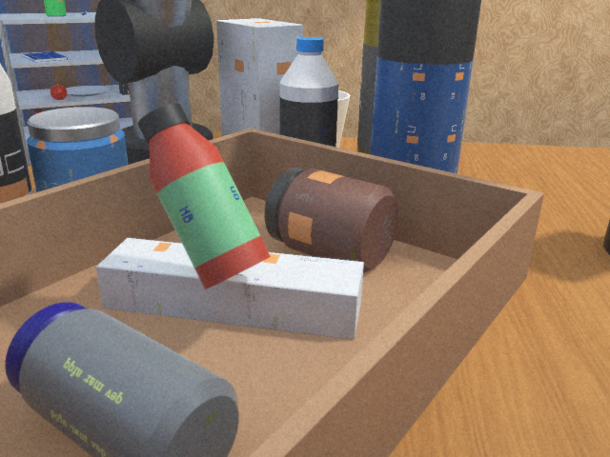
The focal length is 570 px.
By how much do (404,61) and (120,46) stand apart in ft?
1.08

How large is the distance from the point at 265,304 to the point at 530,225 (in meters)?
0.21

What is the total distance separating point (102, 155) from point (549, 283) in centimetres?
40.7

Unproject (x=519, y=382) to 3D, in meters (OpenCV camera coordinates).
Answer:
(0.132, 0.095, 0.350)

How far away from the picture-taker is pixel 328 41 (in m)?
0.98

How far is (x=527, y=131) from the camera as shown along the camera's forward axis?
3.338ft

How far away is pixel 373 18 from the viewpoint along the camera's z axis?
589mm

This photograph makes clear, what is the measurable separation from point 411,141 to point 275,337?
0.24 meters

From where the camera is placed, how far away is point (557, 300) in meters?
0.44

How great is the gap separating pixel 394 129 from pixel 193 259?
0.844ft

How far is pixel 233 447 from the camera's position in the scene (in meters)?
0.29

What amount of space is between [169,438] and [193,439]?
1.6 centimetres

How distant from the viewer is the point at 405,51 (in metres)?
0.49

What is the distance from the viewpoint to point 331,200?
440 mm

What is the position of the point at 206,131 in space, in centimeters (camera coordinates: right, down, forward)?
(-12.7, -12.5, 72.9)

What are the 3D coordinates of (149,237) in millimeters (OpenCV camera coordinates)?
(-140, 8, 509)

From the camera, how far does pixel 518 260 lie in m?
0.42

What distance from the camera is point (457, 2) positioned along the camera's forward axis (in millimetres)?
472
